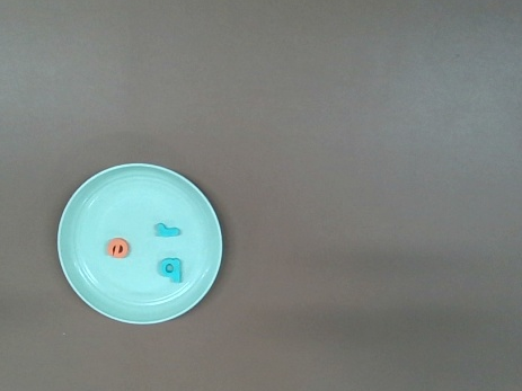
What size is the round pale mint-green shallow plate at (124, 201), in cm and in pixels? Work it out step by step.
True size ~ 19.8 cm
Edges: (58, 243), (221, 243)
Apparent size = 221 - 58 = 163 px
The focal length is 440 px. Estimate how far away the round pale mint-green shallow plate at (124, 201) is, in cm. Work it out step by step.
Depth = focal length * true size / apparent size = 440 * 19.8 / 163 = 53.4 cm
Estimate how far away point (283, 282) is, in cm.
56.1
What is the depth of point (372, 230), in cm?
54.3
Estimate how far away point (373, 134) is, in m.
0.516
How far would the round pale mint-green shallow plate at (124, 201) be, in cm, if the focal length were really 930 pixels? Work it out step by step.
Depth = focal length * true size / apparent size = 930 * 19.8 / 163 = 113.0 cm
